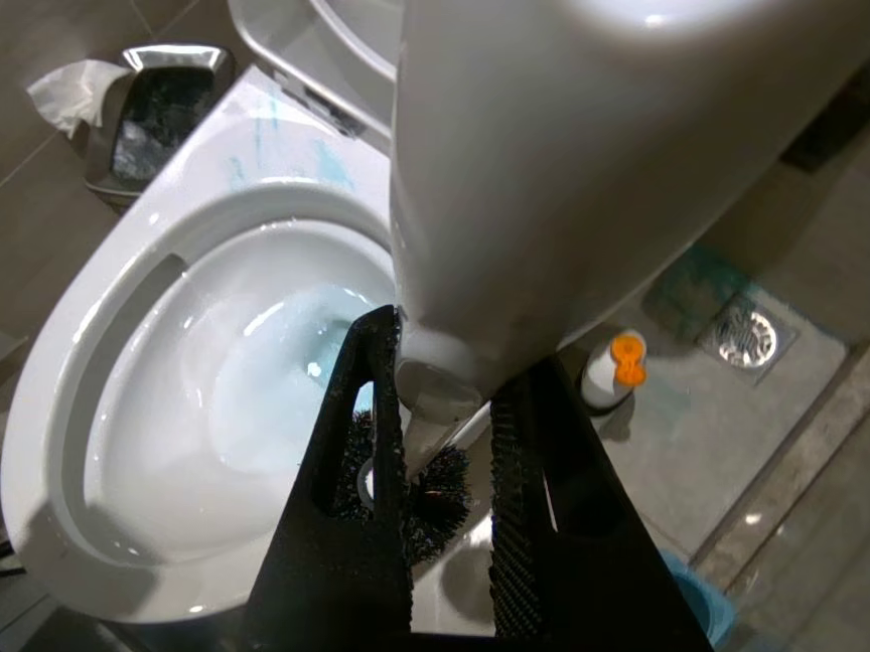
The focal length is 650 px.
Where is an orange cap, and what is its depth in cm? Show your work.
Position in the image: (624, 348)
Endpoints: (626, 334), (630, 386)
Span in pixels = √((630 − 626)² + (386 − 334)²) = 52 px
Physical span ≈ 5.3 cm
Distance from the camera = focal length × physical span ÷ span in pixels = 650 × 5.3 ÷ 52 = 66.2 cm
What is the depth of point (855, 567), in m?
0.763
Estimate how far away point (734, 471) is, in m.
0.841
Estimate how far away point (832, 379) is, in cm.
84.0
